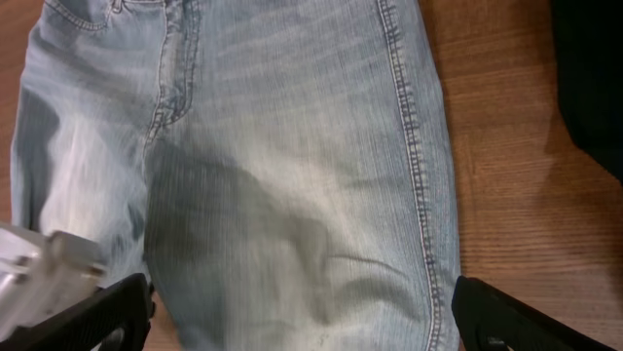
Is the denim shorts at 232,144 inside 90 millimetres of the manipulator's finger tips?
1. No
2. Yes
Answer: 1
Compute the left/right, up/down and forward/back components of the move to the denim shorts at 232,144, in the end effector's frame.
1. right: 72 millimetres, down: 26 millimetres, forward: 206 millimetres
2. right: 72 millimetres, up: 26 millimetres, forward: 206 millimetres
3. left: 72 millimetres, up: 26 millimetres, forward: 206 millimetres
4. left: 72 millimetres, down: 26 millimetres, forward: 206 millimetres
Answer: 4
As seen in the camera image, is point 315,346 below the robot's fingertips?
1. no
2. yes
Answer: 2
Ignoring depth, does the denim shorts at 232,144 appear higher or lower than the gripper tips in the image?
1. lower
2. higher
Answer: 2
